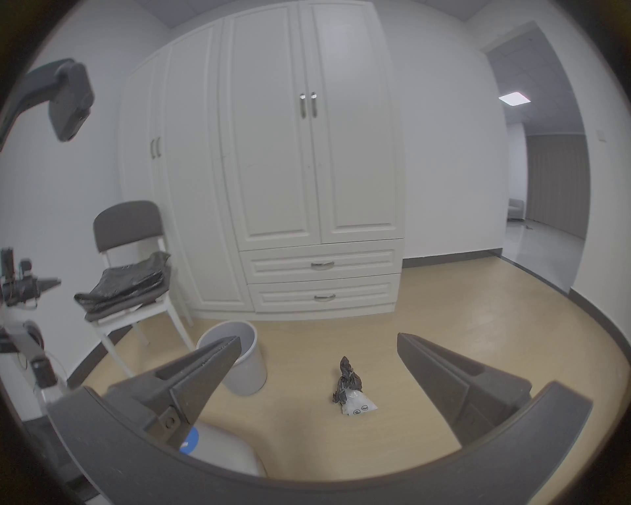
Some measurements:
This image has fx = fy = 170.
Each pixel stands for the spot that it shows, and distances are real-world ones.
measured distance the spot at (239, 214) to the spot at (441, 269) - 1634 mm
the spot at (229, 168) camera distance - 647 mm
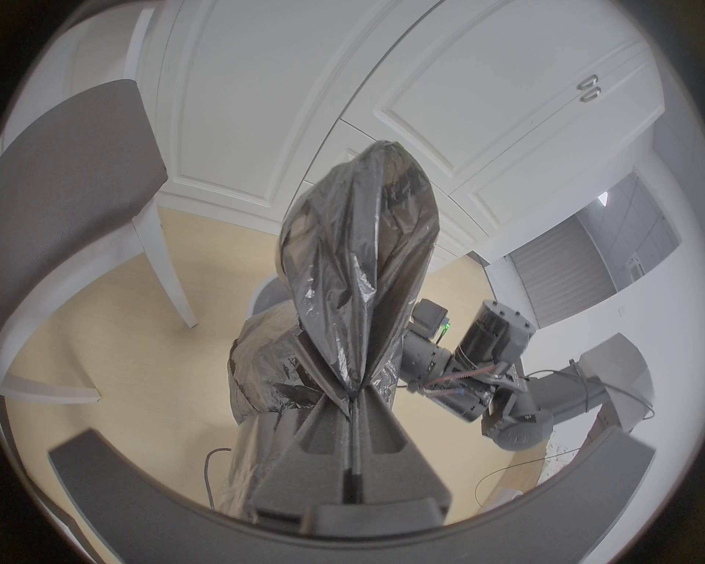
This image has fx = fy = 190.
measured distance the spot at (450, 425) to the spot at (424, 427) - 216 mm
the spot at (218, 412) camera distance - 339 mm
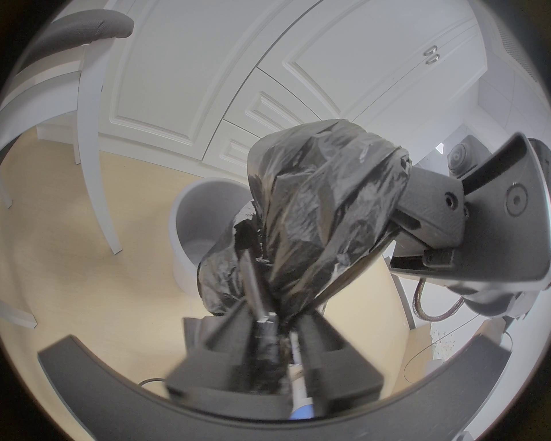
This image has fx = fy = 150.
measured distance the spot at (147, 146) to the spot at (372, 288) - 1652 mm
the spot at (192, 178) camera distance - 536 mm
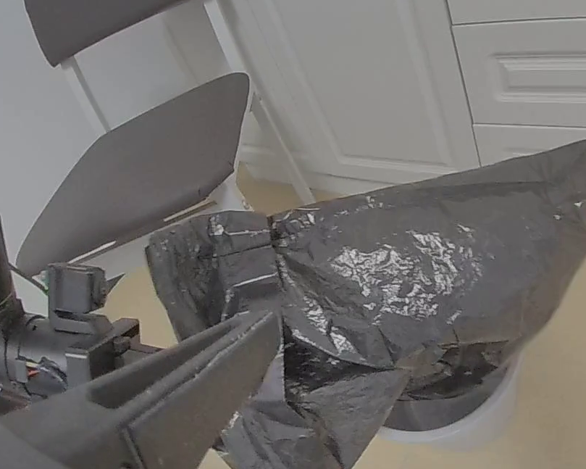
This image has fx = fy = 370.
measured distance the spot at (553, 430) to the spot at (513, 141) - 466 mm
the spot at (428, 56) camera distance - 505 mm
